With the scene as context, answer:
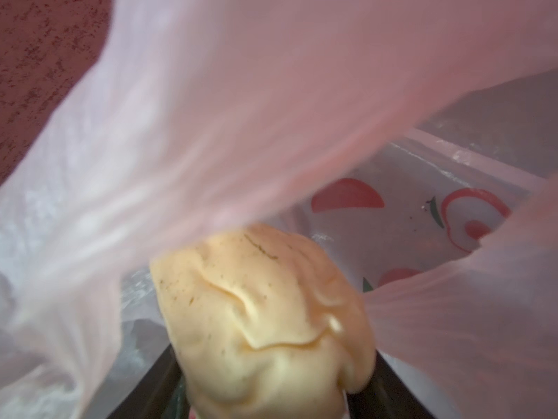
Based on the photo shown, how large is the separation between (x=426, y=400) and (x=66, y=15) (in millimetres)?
503

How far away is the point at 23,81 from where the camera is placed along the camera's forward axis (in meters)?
0.279

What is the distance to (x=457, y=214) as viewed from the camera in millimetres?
190

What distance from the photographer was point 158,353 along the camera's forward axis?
0.184 metres

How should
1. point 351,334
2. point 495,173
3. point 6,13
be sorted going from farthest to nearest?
1. point 6,13
2. point 495,173
3. point 351,334

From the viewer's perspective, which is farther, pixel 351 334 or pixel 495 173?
pixel 495 173

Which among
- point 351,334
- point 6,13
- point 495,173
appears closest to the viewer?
point 351,334

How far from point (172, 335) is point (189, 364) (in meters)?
0.011

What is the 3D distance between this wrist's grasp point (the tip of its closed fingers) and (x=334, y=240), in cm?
13.0

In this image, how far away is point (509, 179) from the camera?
0.187m

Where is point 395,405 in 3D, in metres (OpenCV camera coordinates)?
(0.030, 0.047, 0.063)

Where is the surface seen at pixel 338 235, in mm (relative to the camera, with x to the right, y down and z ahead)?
(51, 21, 211)

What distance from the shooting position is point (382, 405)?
2.62 inches

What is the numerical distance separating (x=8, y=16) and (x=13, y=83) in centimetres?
7.0

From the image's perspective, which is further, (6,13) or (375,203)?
(6,13)

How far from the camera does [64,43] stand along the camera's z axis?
0.286 metres

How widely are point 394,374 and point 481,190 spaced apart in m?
0.179

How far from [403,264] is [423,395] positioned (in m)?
0.077

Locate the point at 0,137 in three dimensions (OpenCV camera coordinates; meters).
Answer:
(-0.377, -0.091, 0.292)

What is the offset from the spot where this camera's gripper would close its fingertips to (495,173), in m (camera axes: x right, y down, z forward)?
(0.173, -0.075, 0.096)

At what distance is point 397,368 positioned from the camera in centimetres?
15.6

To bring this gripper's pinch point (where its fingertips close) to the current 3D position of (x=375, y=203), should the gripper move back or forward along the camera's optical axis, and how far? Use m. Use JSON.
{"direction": "forward", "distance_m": 0.114}

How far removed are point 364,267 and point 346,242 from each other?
23 millimetres

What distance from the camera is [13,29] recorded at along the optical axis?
0.820ft

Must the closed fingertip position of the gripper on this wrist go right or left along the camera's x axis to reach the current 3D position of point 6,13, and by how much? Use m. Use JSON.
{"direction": "left", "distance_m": 0.300}

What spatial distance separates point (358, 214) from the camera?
211mm
